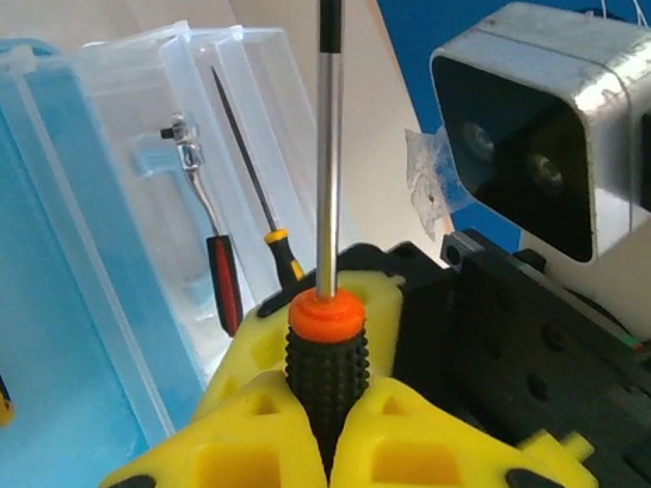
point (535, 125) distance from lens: 10 centimeters
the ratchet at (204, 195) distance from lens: 35 centimeters
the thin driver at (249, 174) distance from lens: 36 centimeters
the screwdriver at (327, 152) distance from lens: 8 centimeters
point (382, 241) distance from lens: 73 centimeters
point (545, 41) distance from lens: 10 centimeters
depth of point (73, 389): 35 centimeters
